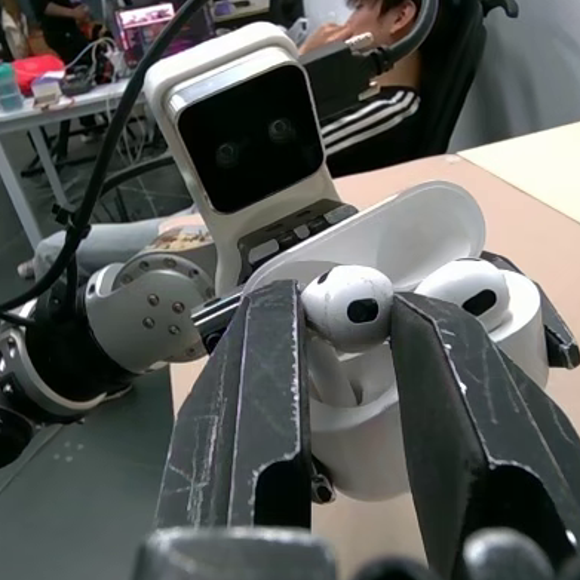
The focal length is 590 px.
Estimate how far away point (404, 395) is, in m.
0.090
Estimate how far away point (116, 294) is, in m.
0.266
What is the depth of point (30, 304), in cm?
29.4
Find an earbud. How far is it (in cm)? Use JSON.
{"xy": [470, 284], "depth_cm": 12.1}
